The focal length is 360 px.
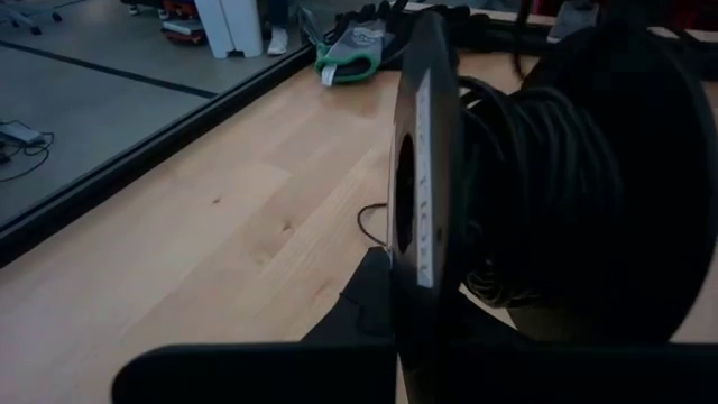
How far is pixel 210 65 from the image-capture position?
8.418 ft

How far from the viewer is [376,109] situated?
1.315ft

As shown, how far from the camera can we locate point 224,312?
0.224 metres

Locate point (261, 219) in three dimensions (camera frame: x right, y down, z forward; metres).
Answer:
(-0.077, 0.011, 0.282)

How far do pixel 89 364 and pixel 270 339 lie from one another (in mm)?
102

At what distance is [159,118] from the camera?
2032mm

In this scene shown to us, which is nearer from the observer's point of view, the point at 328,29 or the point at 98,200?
the point at 98,200

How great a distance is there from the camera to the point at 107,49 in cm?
289.4

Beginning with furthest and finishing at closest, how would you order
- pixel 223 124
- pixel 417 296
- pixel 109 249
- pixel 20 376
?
1. pixel 223 124
2. pixel 109 249
3. pixel 20 376
4. pixel 417 296

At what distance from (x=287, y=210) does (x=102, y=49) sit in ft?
11.596

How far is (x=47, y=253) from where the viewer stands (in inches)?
10.43

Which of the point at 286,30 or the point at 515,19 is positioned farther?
the point at 286,30

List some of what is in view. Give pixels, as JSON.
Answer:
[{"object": "flange", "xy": [419, 225]}]

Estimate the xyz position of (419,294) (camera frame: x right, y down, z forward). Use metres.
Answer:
(0.011, 0.018, 0.072)

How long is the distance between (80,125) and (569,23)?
2409mm

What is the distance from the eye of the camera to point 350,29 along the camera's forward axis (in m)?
0.503

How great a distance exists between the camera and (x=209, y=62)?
261.9 centimetres

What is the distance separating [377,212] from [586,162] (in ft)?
0.662
